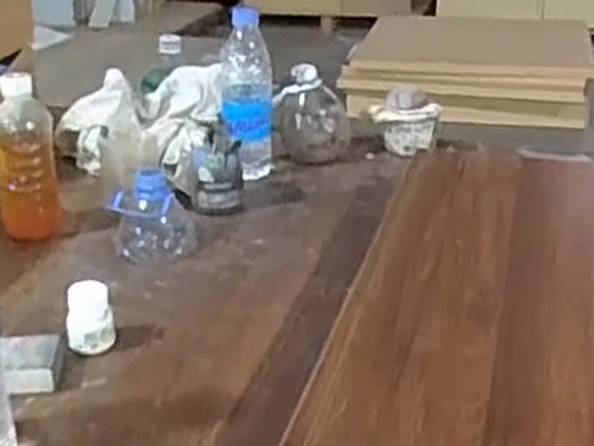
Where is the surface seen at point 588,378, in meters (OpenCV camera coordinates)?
(0.206, 0.110, 0.653)

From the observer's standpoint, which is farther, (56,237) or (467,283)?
(56,237)

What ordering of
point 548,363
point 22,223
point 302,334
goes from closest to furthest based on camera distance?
point 548,363 < point 302,334 < point 22,223

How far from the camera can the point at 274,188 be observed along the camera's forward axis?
1.116 metres

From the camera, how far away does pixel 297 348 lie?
2.682 ft

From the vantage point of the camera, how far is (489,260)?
2.659 ft

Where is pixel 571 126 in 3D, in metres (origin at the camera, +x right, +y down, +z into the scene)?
(0.623, -0.219, 2.074)

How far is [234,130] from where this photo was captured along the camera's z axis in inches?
43.19

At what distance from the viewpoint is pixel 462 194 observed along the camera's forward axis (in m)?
0.911

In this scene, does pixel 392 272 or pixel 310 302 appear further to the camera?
pixel 310 302

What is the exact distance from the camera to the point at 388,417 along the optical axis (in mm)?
618

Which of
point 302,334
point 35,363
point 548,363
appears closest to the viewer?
point 548,363

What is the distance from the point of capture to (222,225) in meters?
1.020

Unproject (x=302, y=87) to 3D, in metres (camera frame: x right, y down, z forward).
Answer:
(0.006, -0.170, 1.142)

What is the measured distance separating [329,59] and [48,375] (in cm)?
184.1

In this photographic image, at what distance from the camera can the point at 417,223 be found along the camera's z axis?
835 mm

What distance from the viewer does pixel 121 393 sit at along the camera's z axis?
2.414 ft

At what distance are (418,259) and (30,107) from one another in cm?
43.5

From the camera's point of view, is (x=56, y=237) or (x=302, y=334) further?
(x=56, y=237)

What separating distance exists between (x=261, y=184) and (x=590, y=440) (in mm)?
617

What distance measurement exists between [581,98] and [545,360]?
147.3 cm

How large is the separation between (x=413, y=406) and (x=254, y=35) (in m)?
0.597
